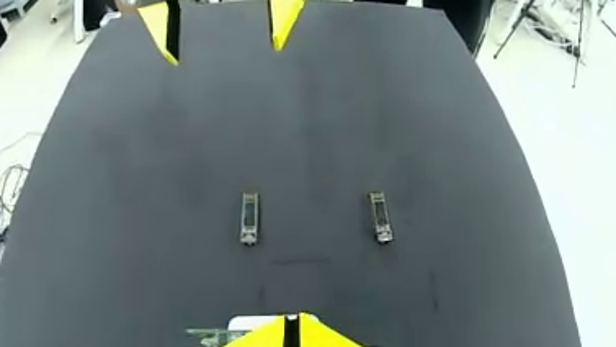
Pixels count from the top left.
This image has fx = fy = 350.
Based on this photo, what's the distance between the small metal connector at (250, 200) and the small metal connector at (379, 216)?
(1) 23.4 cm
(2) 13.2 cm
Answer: 2
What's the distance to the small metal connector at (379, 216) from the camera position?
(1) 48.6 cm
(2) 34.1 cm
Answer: 2
